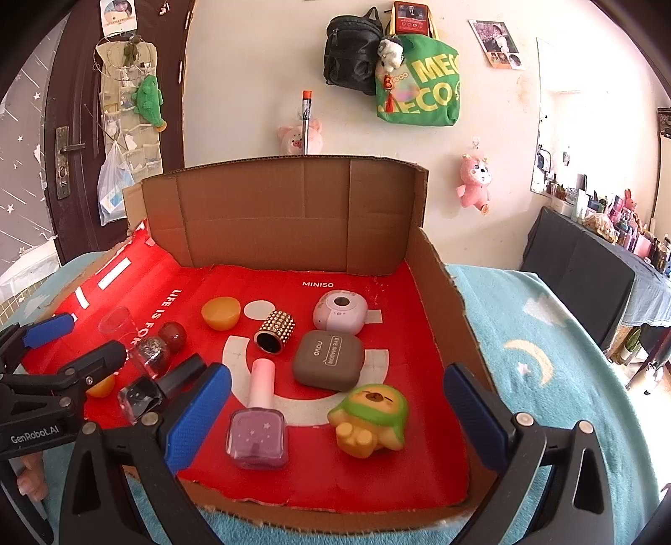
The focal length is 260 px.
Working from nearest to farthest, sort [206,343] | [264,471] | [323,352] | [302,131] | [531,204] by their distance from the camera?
[264,471], [323,352], [206,343], [302,131], [531,204]

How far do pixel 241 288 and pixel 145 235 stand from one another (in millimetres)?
173

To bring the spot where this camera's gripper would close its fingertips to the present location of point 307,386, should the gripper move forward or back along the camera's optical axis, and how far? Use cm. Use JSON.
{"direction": "forward", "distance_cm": 4.6}

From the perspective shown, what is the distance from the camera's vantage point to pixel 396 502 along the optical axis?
0.330 feet

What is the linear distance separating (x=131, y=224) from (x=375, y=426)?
1.157ft

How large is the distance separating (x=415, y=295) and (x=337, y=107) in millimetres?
1000

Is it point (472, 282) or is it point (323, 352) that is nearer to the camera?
point (323, 352)

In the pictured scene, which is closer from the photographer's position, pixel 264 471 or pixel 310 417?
pixel 264 471

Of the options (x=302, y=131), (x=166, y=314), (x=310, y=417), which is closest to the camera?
(x=310, y=417)

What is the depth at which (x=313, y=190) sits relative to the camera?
0.841 ft

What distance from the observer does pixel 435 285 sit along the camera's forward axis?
7.27 inches

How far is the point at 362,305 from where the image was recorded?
22.6 centimetres

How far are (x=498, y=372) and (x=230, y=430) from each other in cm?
21.2

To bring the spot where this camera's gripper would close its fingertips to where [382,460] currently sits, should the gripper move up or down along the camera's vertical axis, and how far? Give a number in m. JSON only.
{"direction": "down", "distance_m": 0.063}

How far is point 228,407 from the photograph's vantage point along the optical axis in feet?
0.502

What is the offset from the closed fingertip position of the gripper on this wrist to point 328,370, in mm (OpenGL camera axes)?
(-7, -17, -38)

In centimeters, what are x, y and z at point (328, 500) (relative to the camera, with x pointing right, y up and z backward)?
(-0.4, -11.3, -10.5)

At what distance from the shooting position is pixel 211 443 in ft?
0.423

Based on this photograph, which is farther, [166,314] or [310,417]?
[166,314]

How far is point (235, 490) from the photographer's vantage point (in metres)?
0.105

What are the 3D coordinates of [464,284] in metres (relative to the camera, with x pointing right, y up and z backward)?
(0.172, 0.009, -0.313)

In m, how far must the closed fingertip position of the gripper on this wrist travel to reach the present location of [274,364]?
0.066

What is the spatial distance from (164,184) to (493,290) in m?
0.452

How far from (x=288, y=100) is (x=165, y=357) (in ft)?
3.703

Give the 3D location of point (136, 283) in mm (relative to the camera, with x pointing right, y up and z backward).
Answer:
(-242, 9, -243)

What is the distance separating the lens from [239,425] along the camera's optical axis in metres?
0.125

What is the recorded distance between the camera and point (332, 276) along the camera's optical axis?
0.299m
